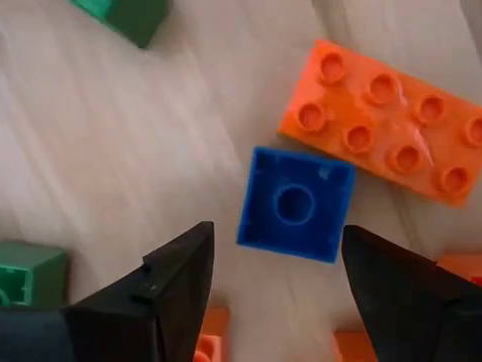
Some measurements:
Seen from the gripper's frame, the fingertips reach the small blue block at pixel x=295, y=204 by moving 0.3 cm to the right, 1.3 cm up and 0.1 cm forward.
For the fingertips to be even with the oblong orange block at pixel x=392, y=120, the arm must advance 0.7 cm.
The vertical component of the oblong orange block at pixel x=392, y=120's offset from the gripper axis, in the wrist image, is 3.9 cm up.
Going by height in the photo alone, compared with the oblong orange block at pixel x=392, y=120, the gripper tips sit lower.
